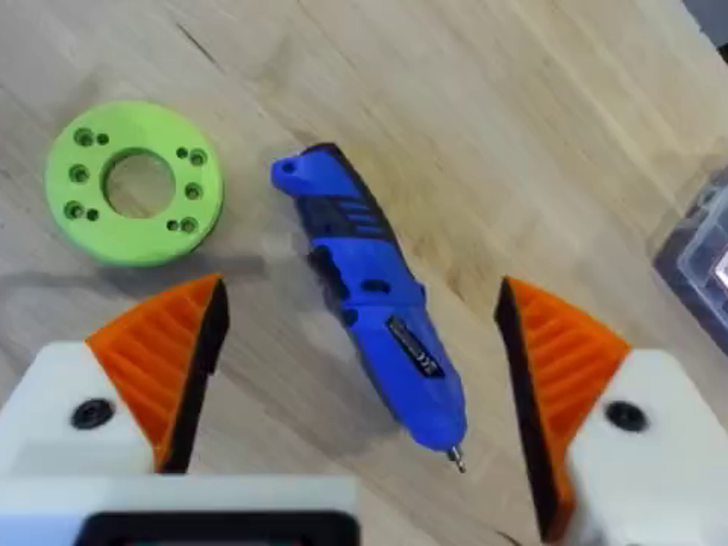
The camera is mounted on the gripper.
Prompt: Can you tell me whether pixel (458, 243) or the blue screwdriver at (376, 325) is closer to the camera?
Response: blue screwdriver at (376, 325)

